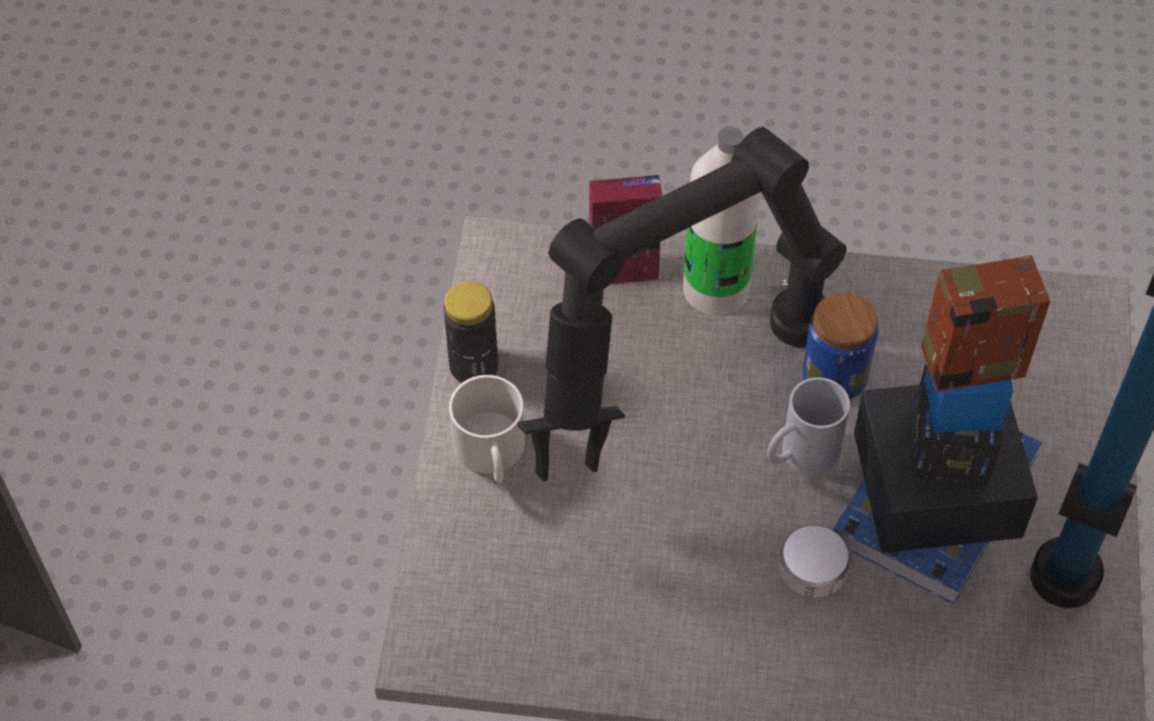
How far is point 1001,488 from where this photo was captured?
2347 millimetres

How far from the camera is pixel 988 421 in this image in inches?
89.34

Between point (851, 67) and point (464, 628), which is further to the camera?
point (851, 67)

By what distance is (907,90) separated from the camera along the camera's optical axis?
404.0 cm

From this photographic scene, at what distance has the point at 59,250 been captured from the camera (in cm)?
382.3

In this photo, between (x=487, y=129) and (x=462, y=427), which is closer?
(x=462, y=427)

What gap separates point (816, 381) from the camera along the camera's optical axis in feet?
8.068

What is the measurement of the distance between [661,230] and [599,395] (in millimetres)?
217

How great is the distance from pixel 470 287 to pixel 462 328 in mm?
53

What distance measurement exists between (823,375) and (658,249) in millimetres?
277

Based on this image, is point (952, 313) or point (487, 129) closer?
point (952, 313)

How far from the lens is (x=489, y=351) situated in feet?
8.316

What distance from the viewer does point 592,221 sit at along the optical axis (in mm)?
2555

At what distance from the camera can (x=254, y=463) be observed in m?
3.561

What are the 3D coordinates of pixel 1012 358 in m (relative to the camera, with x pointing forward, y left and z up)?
(2.187, -0.473, 0.002)

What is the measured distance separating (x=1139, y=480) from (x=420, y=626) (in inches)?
64.53

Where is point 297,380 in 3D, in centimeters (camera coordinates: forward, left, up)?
(365.8, 50.6, -3.7)

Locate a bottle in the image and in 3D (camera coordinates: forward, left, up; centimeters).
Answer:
(720, 241), at (251.3, -17.9, 14.8)
